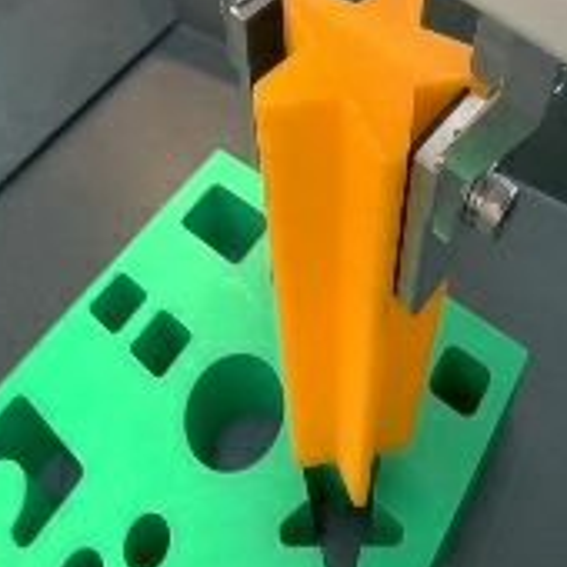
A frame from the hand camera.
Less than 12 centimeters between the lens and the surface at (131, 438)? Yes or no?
no

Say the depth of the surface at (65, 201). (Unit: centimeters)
44.6 centimeters, roughly.

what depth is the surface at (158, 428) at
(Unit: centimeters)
Estimated at 27.2 centimeters.

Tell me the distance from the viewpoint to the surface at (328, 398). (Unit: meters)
The camera is 0.189 meters from the surface at (328, 398).

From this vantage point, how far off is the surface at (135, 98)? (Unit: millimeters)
Looks like 506 millimeters.

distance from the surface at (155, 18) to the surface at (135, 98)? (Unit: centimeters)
Estimated: 8.8 centimeters.

